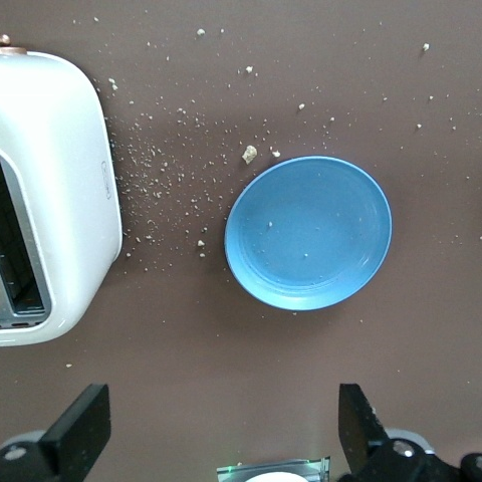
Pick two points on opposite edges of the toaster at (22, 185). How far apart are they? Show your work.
Physical size ≈ 24.8 cm
Endpoints: (1, 45), (47, 339)
Size in the image = √((47 − 1)² + (339 − 45)²) = 298 px
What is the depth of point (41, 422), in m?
0.575
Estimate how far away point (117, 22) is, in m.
0.365
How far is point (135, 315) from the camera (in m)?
0.508
